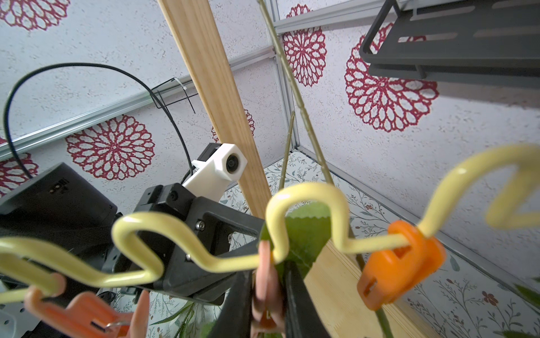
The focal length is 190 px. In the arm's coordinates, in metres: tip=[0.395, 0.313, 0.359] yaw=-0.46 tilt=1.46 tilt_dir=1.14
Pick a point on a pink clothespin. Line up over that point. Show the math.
Pink clothespin: pixel (267, 281)
Where the gripper would land: (269, 273)
Offset right in the image ≈ 0.002 m
Offset up in the image ≈ -0.010 m
Image right, in the arm's axes = (cos(yaw), sin(yaw)) = (cos(-0.46), sin(-0.46)) = (0.896, -0.444)
Image up, in the arm's axes = (-sin(yaw), cos(yaw)) = (0.444, 0.896)
Move = offset right * image right + offset up * image up = 0.002 * (0.896, -0.444) + (-0.010) * (0.444, 0.896) = (-0.003, -0.010) m
Target = tip + move = (0.395, 0.313) + (-0.003, -0.010) = (0.392, 0.303) m
Length of the move = sqrt((-0.003)^2 + (-0.010)^2) = 0.010 m
Lined up already (within 0.02 m)? 0.010 < 0.02, so yes
